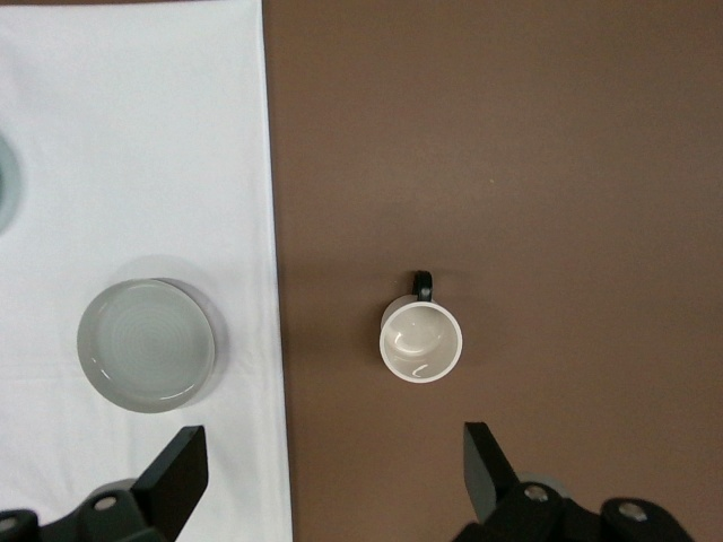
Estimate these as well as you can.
If the gripper's fingertips are the origin and the axes are the camera's (x right, y down, z forward), what are the cup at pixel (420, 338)'s coordinates in cm? -> (8.6, 2.7, 42.0)
Roughly where is the dark handle relative to the camera, in cm? Use x right, y down, z forward for the axes and give x, y, z. -> (7.3, 0.6, 54.8)
